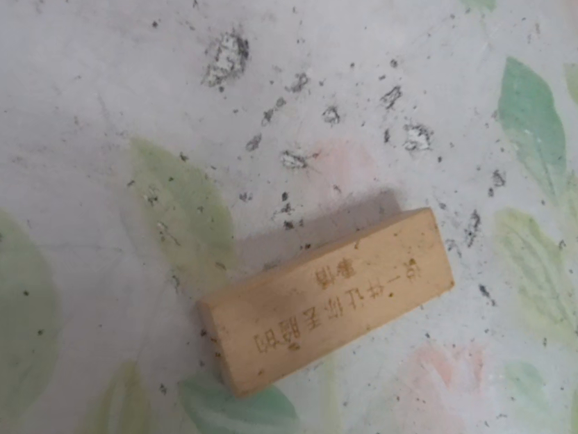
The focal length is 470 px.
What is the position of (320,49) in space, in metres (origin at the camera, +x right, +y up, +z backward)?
(0.009, 0.050, -0.152)

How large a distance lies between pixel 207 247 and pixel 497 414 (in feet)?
0.39

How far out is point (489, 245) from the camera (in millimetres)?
174

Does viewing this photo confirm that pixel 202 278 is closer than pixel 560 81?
Yes

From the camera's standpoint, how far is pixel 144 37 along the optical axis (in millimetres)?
130

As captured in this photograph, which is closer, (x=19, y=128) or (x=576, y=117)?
(x=19, y=128)

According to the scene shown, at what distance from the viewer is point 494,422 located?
16.9 cm

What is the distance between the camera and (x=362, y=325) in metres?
0.13

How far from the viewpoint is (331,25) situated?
155 mm

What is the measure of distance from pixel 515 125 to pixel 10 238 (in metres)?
0.17

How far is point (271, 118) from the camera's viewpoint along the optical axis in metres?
0.14

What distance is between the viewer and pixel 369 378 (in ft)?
0.49

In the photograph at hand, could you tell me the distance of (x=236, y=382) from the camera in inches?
4.64

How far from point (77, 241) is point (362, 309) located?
8.0 centimetres

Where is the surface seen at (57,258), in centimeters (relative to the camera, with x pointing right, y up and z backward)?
(-6.0, -1.0, -11.6)

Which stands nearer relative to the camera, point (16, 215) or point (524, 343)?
point (16, 215)

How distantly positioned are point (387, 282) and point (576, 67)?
13.1 centimetres

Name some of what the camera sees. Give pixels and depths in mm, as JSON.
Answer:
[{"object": "engraved tan block", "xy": [328, 302], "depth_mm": 130}]
